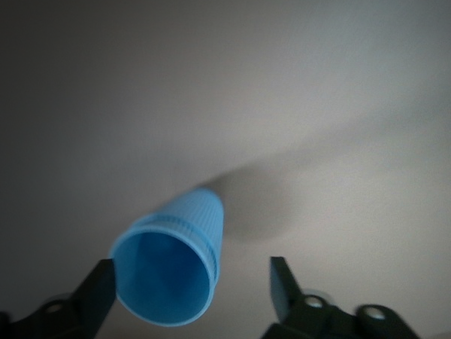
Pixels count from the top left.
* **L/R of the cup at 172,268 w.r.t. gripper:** left
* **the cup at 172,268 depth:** 267 millimetres
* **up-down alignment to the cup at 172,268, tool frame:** 52 millimetres down
